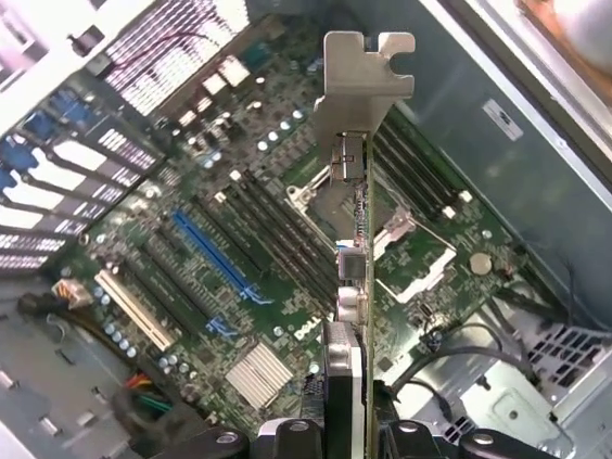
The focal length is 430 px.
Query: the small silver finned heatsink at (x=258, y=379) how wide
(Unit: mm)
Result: 43 millimeters
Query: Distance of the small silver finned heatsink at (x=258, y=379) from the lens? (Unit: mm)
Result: 368 millimeters
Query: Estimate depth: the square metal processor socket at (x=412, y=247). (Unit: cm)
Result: 38.1 centimeters
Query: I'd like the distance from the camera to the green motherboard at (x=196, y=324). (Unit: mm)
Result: 374 millimeters
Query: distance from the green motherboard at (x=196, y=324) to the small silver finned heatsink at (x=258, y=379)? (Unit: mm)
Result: 72 millimeters
